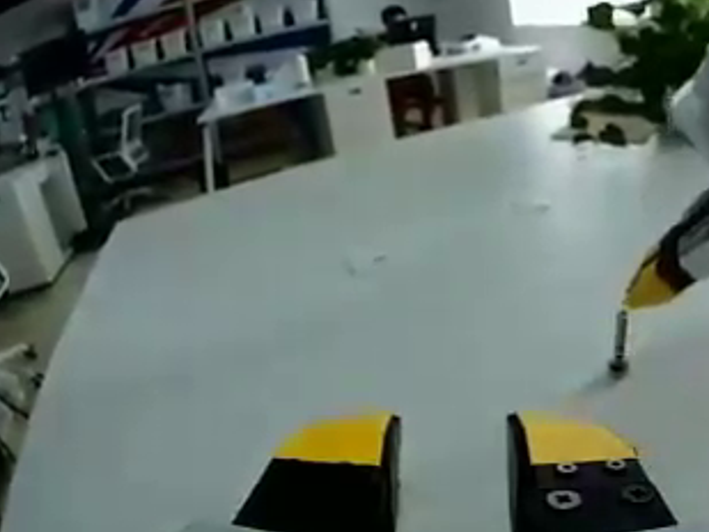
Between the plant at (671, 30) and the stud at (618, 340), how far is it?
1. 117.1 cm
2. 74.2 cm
2
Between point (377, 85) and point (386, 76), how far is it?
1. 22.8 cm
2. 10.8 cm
2
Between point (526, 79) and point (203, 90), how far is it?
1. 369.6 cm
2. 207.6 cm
1
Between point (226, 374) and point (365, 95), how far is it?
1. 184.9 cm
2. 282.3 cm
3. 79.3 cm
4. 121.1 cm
2
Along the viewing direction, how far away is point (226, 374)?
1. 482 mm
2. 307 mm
1
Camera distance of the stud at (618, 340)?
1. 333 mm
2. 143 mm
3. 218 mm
1
